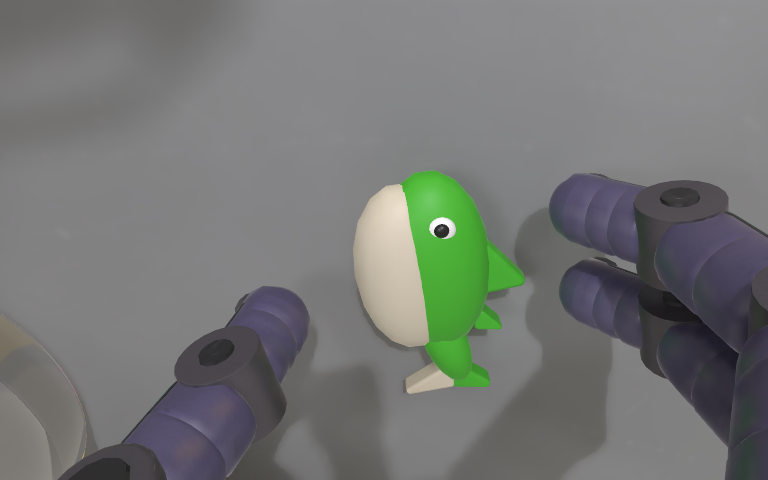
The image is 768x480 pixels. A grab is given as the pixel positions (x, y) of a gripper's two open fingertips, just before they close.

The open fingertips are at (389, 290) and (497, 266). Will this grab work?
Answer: No

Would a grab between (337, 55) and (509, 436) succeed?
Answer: Yes

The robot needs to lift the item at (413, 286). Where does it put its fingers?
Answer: [[314, 317], [580, 236]]

